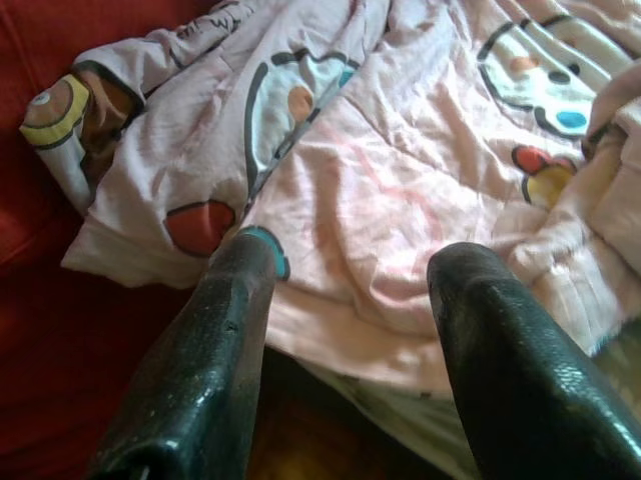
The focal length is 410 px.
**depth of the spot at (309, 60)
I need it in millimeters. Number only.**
381

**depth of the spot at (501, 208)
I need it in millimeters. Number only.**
344

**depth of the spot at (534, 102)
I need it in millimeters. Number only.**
420

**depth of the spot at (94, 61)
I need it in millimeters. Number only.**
318

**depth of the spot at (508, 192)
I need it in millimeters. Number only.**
349

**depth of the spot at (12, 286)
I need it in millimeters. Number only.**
349

